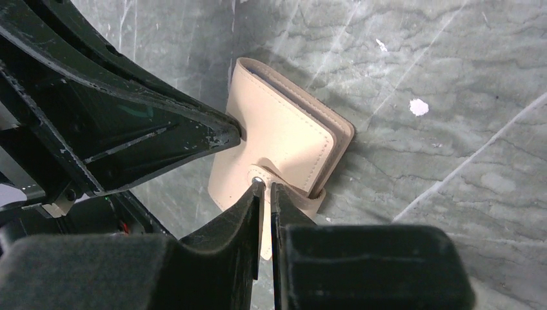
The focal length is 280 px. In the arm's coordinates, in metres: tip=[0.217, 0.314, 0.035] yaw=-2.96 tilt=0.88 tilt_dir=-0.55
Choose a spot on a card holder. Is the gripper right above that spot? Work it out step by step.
Card holder: at (297, 135)
Spot straight below the gripper: (298, 174)
Error right in the picture ≈ 0.011 m
Error up in the picture ≈ 0.029 m
Picture right, in the arm's axes = (cos(yaw), sin(yaw)) = (cos(-2.96), sin(-2.96)) = (-0.984, -0.181)
Picture up, in the arm's axes = (-sin(yaw), cos(yaw)) = (0.181, -0.984)
Move = error right * picture right + error up * picture up = 0.011 * (-0.984, -0.181) + 0.029 * (0.181, -0.984) = (-0.006, -0.031) m
Goal = tip + move = (0.217, 0.314) + (-0.006, -0.031) = (0.211, 0.283) m
Distance to move = sqrt((-0.006)^2 + (-0.031)^2) = 0.032 m
Lined up (within 0.02 m)? 0.032 >= 0.02, so no
